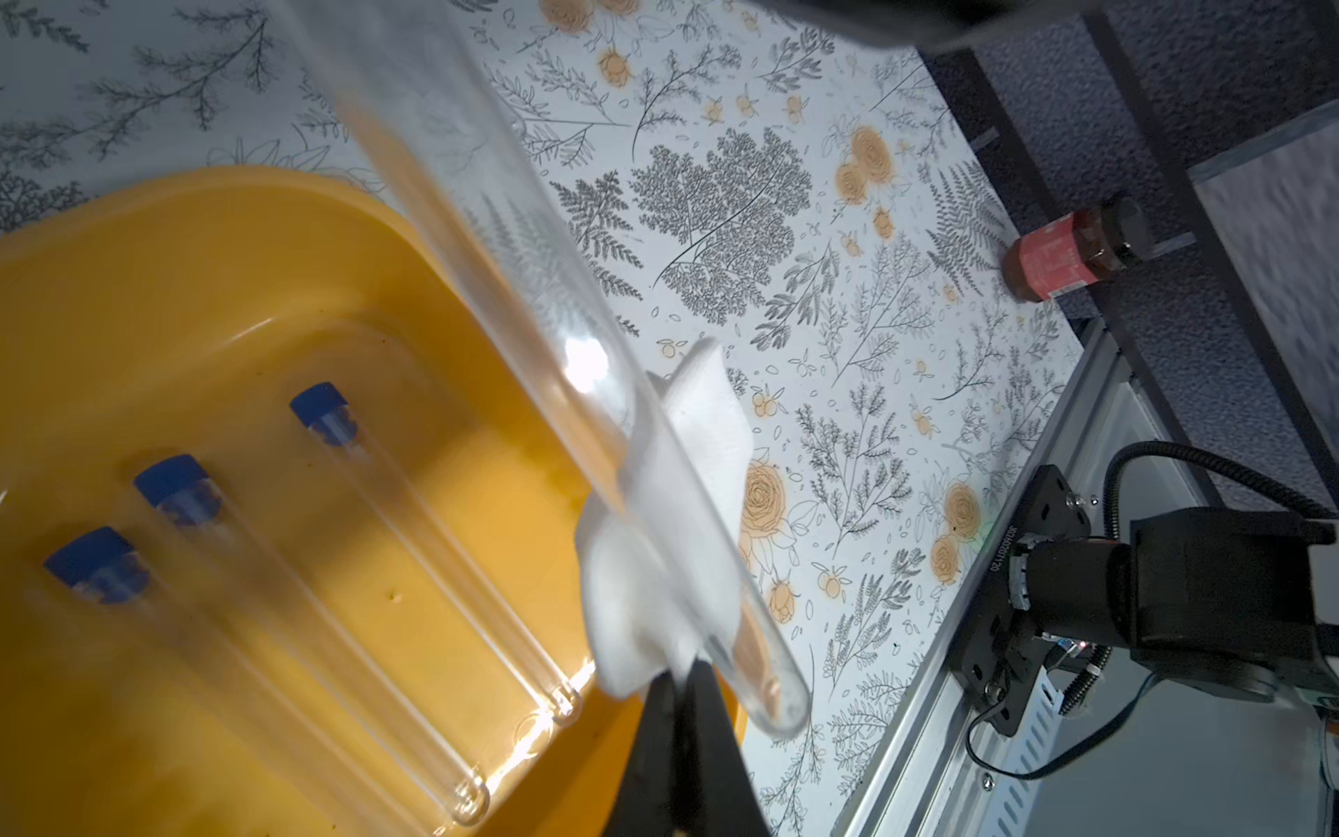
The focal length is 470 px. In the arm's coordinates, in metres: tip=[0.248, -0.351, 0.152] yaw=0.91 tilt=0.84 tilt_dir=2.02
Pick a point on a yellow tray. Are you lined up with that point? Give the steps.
Yellow tray: pixel (216, 289)
Spot straight below the gripper: (547, 610)
Gap right in the image: about -0.121 m
Gap up in the image: about 0.102 m
Image right, in the arm's axes = (cos(yaw), sin(yaw)) = (cos(0.91), sin(0.91)) = (0.614, 0.790)
Image up, in the arm's axes = (-sin(yaw), cos(yaw)) = (-0.790, 0.614)
Move = gap right * image right + gap up * image up = -0.121 * (0.614, 0.790) + 0.102 * (-0.790, 0.614) = (-0.155, -0.033) m
New position = tip + move = (0.248, -0.351) + (-0.155, -0.033) = (0.093, -0.384) m
Length of the move = sqrt((-0.155)^2 + (-0.033)^2) = 0.158 m
Lined up (within 0.02 m)? 0.158 >= 0.02, so no
